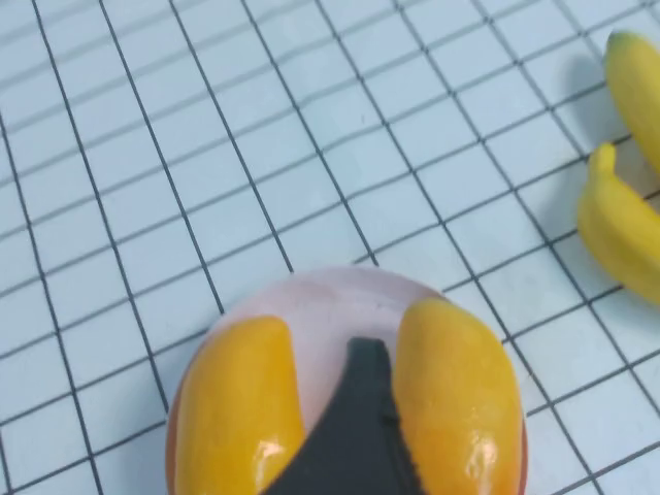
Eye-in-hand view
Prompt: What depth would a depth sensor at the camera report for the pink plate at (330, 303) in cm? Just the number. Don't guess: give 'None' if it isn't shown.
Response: 37

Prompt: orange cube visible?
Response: no

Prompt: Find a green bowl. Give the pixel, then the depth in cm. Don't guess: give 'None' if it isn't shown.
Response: None

